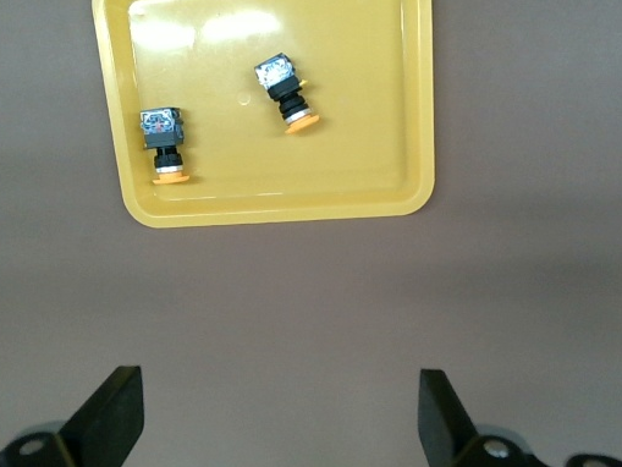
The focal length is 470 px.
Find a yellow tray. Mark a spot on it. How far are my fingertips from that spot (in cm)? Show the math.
Where the fingertips would meet: at (286, 379), depth ~ 16.4 cm
Yellow tray: at (185, 27), depth ~ 49.3 cm
Ahead = object depth - fingertip depth = 49.3 - 16.4 = 32.9 cm
Right of the fingertips ~ -12.7 cm
Down from the fingertips ~ -24.8 cm
Straight-line distance = sqrt(ahead**2 + right**2 + down**2) = sqrt(32.9**2 + (-12.7)**2 + (-24.8)**2) = 43.1 cm
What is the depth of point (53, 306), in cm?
57.6
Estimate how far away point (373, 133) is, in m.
0.506
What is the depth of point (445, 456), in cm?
11.9
